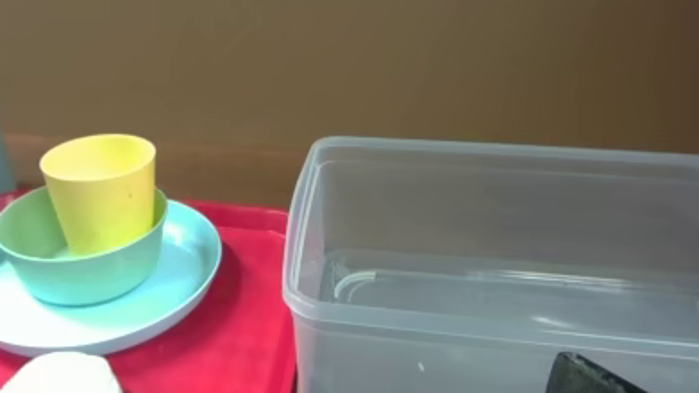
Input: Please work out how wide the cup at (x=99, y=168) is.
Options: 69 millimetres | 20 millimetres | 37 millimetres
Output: 69 millimetres
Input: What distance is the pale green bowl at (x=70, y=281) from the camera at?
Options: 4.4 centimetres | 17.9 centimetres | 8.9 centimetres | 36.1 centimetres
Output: 36.1 centimetres
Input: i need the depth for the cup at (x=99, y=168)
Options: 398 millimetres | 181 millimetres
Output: 398 millimetres
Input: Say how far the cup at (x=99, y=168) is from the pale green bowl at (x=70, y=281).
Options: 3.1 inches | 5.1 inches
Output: 3.1 inches
